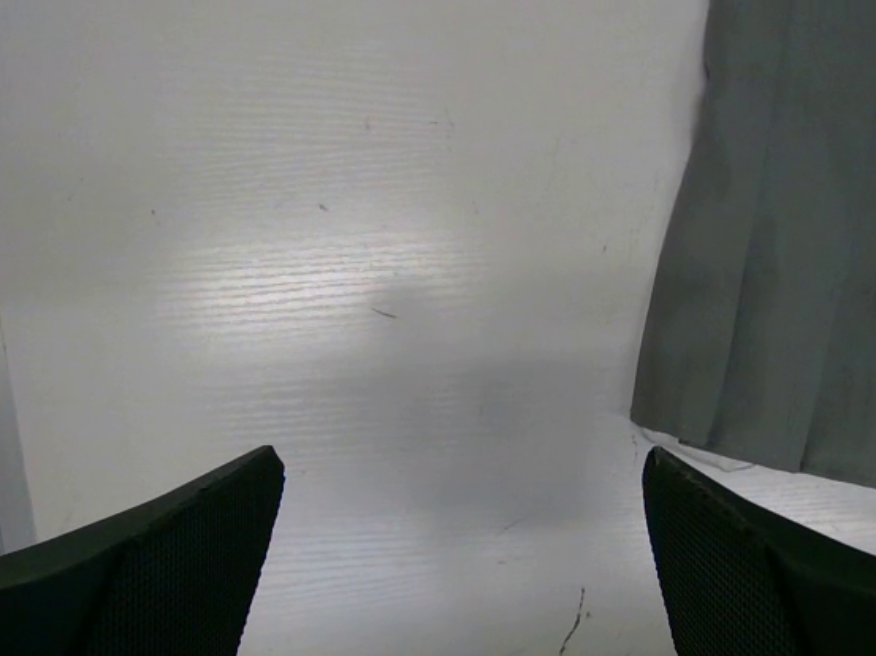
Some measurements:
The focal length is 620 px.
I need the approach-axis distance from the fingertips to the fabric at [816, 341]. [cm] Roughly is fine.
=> 14 cm
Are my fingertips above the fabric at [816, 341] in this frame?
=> No
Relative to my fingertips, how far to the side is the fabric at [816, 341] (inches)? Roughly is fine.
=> Right: 7 in
